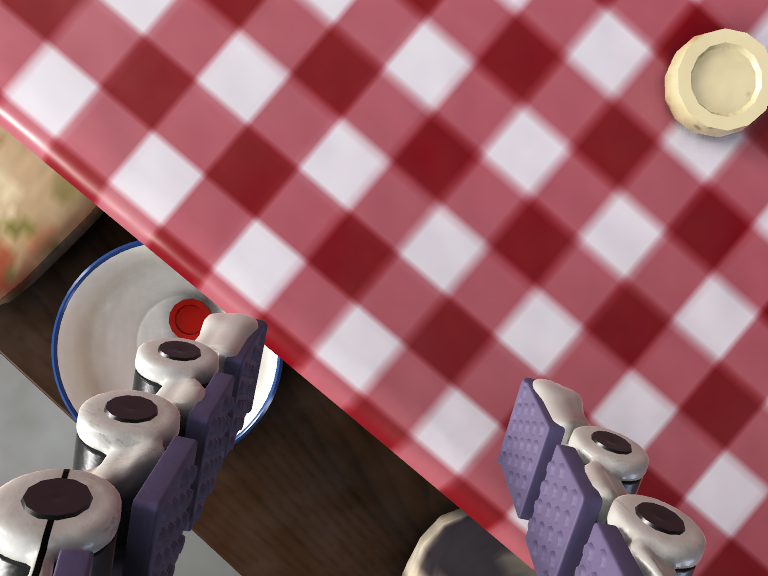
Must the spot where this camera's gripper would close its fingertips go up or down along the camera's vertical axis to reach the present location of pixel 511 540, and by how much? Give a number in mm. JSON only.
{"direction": "down", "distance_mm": 50}

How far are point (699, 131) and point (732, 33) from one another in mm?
29

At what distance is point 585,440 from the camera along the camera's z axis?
0.444ft

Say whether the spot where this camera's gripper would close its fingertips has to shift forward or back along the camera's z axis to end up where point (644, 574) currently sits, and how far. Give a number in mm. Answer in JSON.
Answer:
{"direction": "back", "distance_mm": 43}

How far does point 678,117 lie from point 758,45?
0.03 m

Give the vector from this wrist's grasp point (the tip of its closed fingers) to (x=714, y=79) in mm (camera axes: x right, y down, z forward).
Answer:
(98, -91, 65)

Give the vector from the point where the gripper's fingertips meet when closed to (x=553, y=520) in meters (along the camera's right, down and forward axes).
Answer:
(0.030, 0.012, -0.021)

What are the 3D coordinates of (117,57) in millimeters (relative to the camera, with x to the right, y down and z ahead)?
(-79, -68, 210)

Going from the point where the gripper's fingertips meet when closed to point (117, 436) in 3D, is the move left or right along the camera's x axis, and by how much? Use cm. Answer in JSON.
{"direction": "left", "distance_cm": 3.9}

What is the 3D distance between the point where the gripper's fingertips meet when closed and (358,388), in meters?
0.07

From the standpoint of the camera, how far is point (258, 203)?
21.4 centimetres

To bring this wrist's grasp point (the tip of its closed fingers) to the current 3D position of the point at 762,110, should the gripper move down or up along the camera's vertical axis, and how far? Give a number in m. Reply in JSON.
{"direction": "up", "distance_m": 0.082}

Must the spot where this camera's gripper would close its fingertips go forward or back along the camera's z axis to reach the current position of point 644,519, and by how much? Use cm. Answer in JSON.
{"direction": "back", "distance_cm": 3.5}

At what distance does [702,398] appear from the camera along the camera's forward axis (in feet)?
0.73

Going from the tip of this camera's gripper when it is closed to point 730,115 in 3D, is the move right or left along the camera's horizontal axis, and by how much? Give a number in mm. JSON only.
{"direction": "right", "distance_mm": 103}

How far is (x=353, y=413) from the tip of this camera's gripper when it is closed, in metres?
0.07

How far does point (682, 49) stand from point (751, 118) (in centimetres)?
2.9

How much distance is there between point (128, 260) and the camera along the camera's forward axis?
0.48 metres

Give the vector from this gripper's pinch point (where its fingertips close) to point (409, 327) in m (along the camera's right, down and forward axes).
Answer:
(0.007, -0.017, 0.070)

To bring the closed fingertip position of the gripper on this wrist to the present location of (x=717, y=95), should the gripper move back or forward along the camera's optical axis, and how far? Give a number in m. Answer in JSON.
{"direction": "forward", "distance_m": 0.066}
